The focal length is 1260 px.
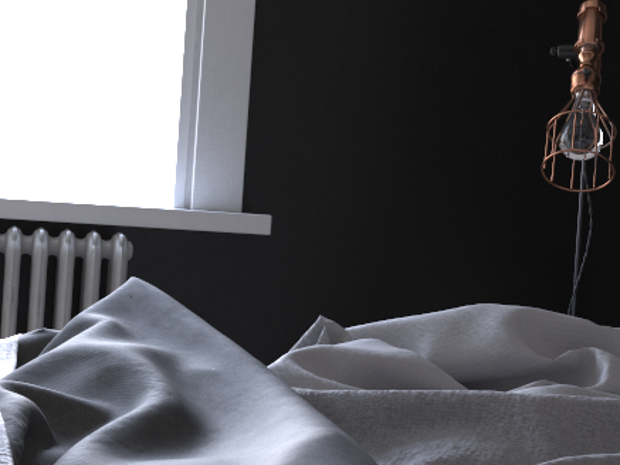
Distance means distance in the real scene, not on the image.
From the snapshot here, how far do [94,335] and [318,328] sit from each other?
0.48 m

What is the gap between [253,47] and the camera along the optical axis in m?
4.54

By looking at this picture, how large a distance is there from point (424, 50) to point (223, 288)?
45.5 inches

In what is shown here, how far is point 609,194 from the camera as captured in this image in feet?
15.7

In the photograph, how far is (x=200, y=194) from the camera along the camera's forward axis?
14.3 ft

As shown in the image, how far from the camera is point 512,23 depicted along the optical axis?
4780mm

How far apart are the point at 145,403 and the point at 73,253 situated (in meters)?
2.86

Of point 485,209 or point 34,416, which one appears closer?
point 34,416

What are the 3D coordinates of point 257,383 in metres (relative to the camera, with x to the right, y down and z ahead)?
(-0.06, 0.17, 1.41)

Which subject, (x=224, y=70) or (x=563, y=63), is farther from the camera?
(x=563, y=63)

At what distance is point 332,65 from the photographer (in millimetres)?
4615

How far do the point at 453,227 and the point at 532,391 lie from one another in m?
3.17

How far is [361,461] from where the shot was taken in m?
1.01

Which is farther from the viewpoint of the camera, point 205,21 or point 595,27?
point 205,21

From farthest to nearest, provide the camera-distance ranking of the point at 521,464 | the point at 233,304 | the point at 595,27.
the point at 233,304
the point at 595,27
the point at 521,464

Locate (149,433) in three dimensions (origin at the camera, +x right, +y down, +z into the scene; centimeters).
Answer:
(-15, 19, 118)

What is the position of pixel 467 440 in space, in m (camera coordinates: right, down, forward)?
(0.17, 0.23, 1.41)

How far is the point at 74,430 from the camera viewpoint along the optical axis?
4.05ft

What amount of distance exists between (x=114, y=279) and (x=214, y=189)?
533 millimetres

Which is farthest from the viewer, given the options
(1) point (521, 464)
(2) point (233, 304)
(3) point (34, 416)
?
(2) point (233, 304)

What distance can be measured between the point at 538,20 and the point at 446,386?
3.33 m

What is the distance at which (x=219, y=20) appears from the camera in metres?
4.37

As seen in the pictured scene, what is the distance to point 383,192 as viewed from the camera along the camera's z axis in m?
4.68
